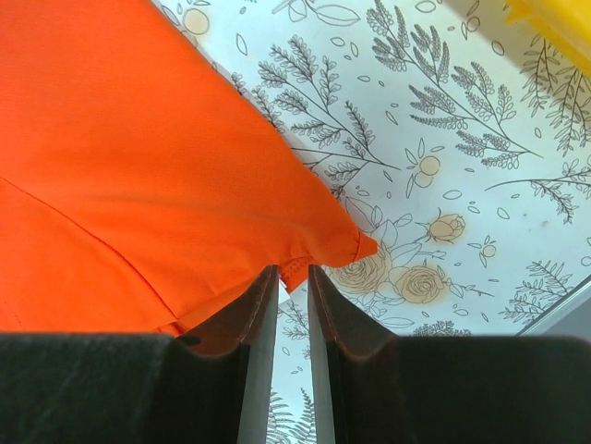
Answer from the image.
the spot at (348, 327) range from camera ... 0.08 m
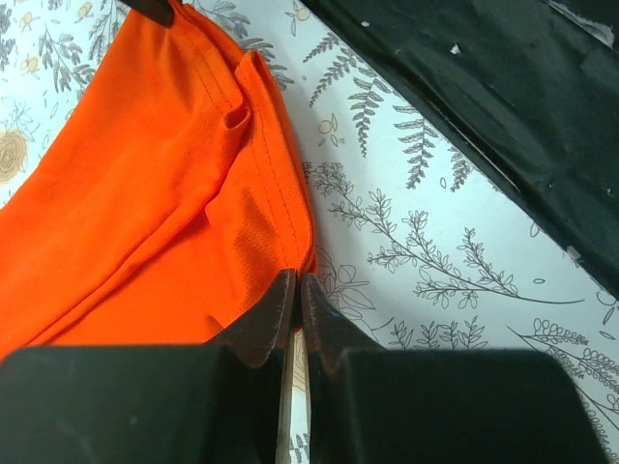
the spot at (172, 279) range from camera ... 0.21 m
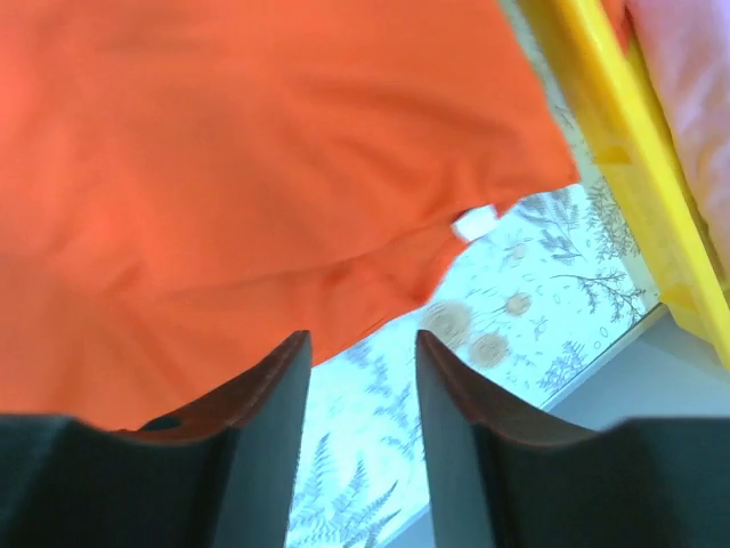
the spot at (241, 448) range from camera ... 0.07 m
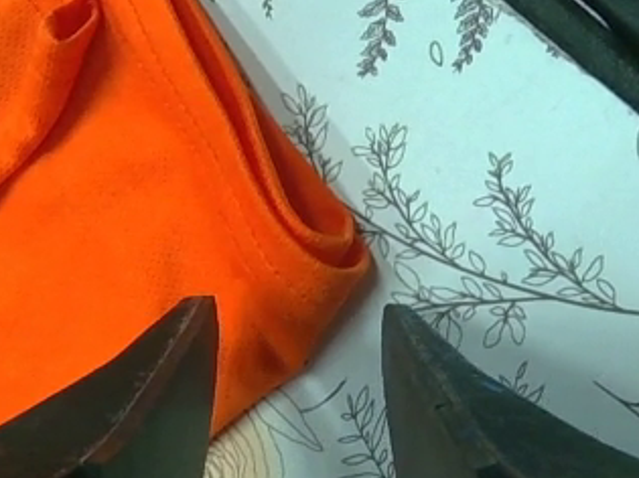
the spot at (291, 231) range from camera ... 0.15 m
